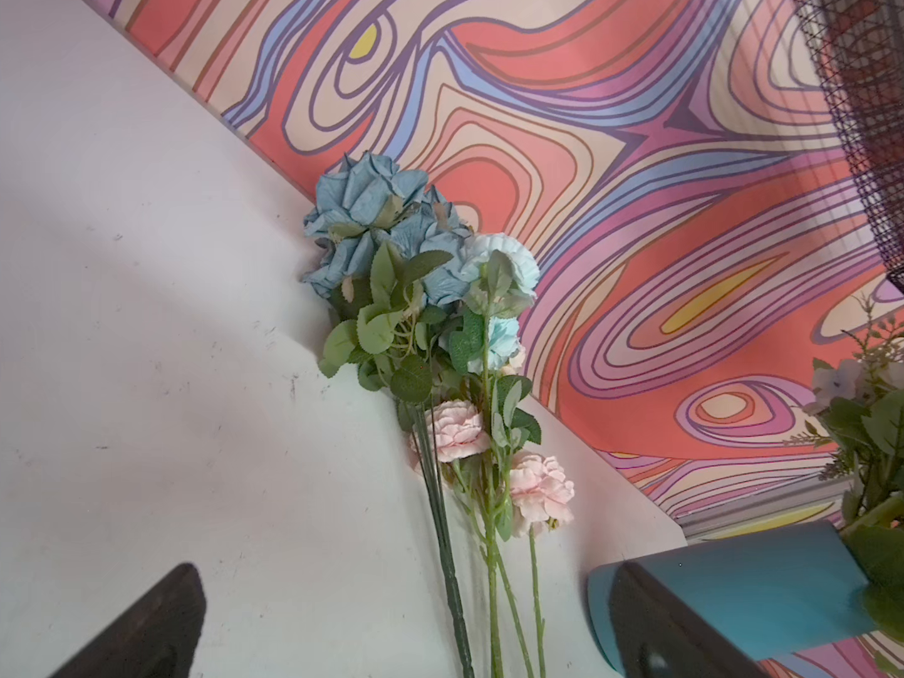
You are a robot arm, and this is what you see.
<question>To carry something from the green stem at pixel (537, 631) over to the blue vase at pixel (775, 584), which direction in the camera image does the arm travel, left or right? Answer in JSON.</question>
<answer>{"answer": "right"}</answer>
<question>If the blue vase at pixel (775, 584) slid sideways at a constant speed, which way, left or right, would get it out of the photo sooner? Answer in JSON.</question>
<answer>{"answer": "right"}</answer>
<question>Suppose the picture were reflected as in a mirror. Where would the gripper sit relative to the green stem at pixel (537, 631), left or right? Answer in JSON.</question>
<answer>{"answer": "right"}</answer>
